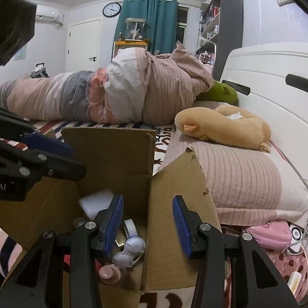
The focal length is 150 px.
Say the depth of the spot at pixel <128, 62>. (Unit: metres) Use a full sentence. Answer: The estimated depth of the spot at pixel <128, 62> from the camera is 0.47 metres.
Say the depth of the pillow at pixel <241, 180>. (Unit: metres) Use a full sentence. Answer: The estimated depth of the pillow at pixel <241, 180> from the camera is 0.24 metres.
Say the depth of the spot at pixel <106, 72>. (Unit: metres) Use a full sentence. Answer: The estimated depth of the spot at pixel <106, 72> from the camera is 0.51 metres.
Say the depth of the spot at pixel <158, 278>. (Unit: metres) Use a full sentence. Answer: The estimated depth of the spot at pixel <158, 278> from the camera is 0.08 metres.
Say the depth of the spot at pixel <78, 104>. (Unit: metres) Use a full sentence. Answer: The estimated depth of the spot at pixel <78, 104> from the camera is 0.55 metres.
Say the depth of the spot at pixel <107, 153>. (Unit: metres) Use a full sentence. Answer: The estimated depth of the spot at pixel <107, 153> from the camera is 0.19 metres.
